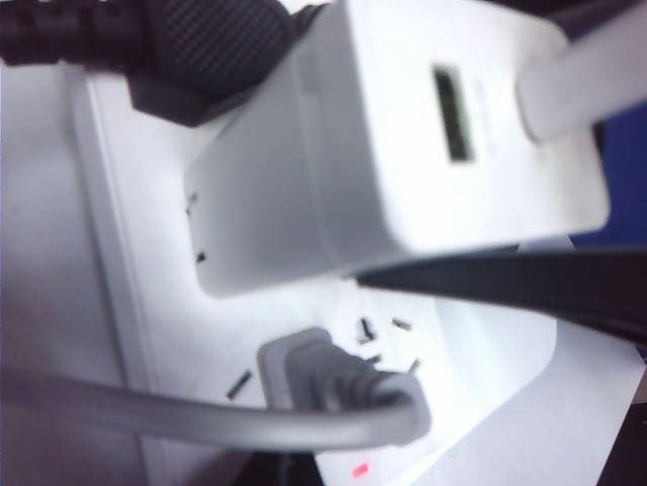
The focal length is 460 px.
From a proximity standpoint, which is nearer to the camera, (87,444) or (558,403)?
(87,444)

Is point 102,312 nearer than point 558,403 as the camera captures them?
Yes

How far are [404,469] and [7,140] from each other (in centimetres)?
15.0

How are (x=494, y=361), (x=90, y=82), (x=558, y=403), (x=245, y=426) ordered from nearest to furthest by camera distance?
(x=245, y=426), (x=90, y=82), (x=494, y=361), (x=558, y=403)

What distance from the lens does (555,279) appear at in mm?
70

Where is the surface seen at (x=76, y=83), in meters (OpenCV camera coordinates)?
(-0.060, -0.038, 0.108)

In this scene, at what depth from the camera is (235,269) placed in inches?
3.55

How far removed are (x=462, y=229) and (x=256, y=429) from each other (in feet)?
0.13

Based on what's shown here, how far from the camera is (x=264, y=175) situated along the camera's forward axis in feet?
0.24

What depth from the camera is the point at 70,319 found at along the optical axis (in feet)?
0.39

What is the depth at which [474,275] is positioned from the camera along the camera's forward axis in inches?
3.01

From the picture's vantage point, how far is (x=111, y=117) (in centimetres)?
11.0

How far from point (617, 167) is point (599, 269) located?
38.9cm

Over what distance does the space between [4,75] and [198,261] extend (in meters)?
0.09

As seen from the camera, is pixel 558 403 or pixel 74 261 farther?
pixel 558 403

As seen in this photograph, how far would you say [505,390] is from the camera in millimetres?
205

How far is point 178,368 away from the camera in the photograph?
9.9 centimetres

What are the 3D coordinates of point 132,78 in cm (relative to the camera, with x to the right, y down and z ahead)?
(-4.7, -3.9, 10.8)

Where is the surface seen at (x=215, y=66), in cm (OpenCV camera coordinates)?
(-2.6, -4.0, 10.3)

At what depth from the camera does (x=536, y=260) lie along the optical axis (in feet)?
0.23

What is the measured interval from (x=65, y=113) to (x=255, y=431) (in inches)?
4.76

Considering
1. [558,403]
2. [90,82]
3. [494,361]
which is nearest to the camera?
[90,82]

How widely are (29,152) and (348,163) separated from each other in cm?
11.7
